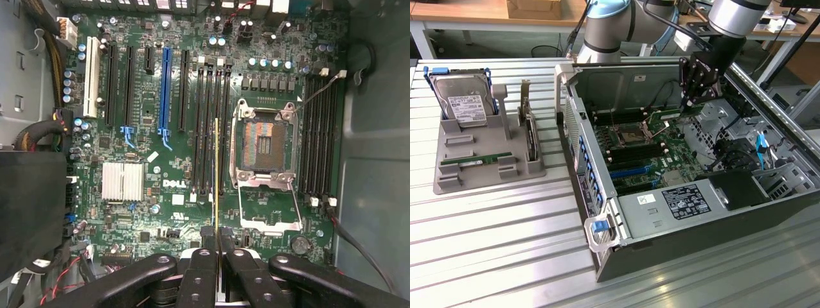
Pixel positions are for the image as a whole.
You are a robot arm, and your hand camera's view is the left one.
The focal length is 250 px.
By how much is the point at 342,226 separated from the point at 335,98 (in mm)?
148

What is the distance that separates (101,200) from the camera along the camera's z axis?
290 millimetres

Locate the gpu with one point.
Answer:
(217,174)

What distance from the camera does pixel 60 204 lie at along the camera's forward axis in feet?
0.844

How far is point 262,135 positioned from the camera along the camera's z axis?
290mm

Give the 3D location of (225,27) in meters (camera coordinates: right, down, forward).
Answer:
(0.023, -0.142, 0.274)

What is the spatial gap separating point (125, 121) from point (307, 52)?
8.84 inches

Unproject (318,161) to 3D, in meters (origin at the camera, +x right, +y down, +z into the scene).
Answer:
(0.133, 0.006, 0.292)

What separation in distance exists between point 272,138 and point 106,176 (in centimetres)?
19.4

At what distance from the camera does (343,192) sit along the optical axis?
28.7 cm

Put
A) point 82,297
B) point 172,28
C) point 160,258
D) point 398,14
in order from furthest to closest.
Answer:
point 172,28
point 398,14
point 160,258
point 82,297

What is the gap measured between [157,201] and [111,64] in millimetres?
164

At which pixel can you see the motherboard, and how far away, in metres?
(161, 186), 0.291 metres

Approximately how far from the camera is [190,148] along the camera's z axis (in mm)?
291

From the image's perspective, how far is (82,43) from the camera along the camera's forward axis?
283 millimetres

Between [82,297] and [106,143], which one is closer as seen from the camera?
[82,297]

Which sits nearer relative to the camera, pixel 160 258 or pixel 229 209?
pixel 160 258

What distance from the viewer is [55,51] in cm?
26.3

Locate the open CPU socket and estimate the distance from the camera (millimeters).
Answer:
[266, 143], 291 millimeters

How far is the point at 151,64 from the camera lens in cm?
28.3
